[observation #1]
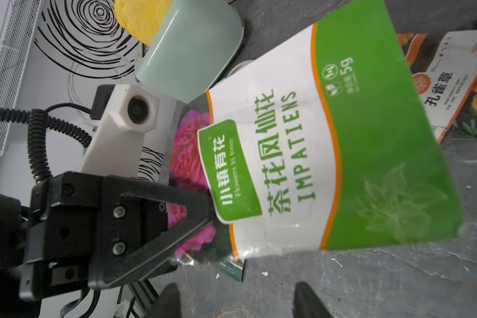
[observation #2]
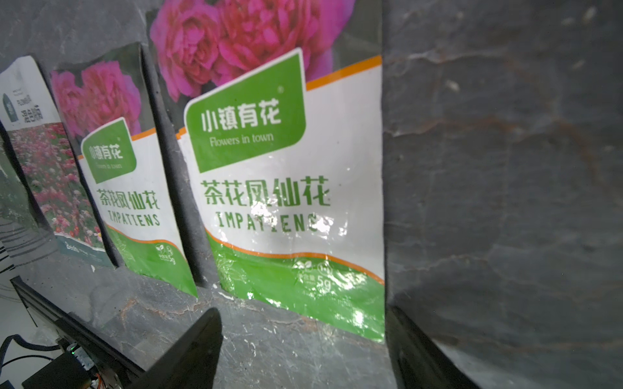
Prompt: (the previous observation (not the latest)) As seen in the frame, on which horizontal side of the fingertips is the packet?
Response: Right

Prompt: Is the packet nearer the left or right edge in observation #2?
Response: Left

